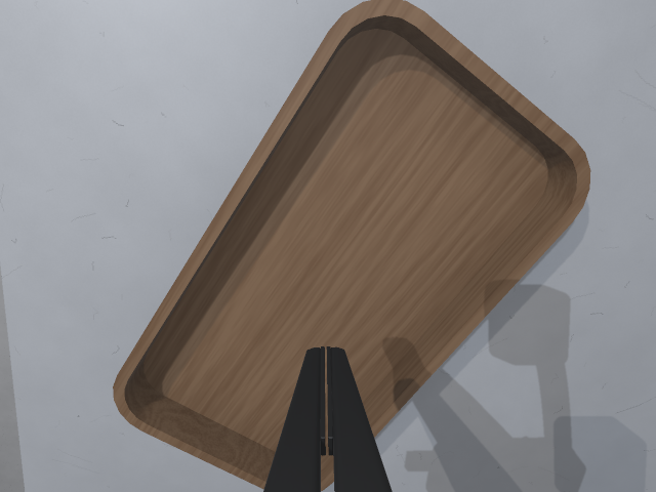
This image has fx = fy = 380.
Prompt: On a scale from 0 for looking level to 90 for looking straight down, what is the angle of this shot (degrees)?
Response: 71

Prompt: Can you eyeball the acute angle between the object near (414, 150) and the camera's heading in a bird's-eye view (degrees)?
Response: 38

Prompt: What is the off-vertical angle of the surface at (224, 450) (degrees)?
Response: 0

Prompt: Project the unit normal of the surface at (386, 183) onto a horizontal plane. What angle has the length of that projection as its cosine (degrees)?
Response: 90

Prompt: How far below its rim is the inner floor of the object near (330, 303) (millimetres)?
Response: 25

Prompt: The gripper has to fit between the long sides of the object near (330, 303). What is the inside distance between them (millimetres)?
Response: 136

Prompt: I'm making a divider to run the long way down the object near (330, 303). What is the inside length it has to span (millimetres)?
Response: 255

